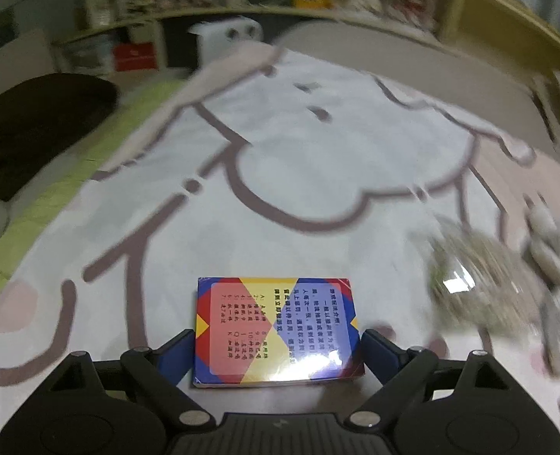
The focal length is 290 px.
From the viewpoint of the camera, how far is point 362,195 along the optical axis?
23.2cm

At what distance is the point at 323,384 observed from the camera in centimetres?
13.8

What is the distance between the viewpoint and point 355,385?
5.43 inches

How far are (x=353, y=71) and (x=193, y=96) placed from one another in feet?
0.769

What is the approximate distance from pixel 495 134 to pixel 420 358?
17.34 inches

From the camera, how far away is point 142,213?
188 mm

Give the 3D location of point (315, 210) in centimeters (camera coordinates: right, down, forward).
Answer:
(2.7, -1.3, 21.5)

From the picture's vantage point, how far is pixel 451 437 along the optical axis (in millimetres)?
42

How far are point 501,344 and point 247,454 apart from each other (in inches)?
8.37

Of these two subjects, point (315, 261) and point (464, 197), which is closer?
point (315, 261)

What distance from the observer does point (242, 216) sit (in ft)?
0.658

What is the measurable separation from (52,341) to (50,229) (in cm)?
8.9

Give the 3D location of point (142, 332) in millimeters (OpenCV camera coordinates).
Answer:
(-78, 57, 141)

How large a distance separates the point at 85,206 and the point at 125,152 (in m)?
0.076

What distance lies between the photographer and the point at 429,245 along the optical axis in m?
0.207

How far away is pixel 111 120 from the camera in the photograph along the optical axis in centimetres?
74.0

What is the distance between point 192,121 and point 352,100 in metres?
0.194

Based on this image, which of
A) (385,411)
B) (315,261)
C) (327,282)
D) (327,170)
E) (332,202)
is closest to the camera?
(385,411)

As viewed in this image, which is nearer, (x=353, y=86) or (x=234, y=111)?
(x=234, y=111)

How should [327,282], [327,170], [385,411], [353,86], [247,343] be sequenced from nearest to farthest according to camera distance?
[385,411], [247,343], [327,282], [327,170], [353,86]

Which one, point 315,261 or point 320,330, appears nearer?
point 320,330

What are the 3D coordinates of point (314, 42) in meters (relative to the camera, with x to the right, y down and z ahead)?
(0.074, -0.410, 0.536)

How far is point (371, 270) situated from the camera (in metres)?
0.188
